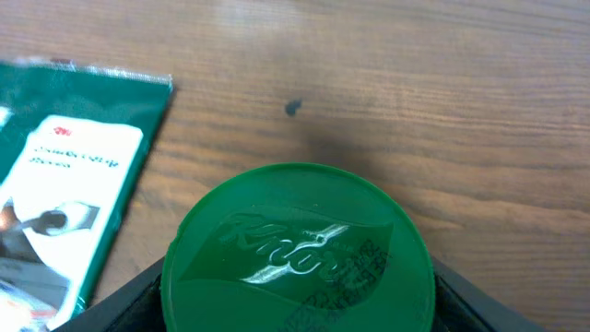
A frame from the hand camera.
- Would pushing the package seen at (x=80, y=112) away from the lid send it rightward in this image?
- no
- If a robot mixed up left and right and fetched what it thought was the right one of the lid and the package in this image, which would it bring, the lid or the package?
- the package
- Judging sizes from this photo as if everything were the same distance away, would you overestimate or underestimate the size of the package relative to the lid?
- underestimate
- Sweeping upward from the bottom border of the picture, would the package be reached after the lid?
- yes
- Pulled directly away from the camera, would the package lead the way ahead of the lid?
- yes
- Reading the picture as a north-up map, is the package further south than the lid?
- no
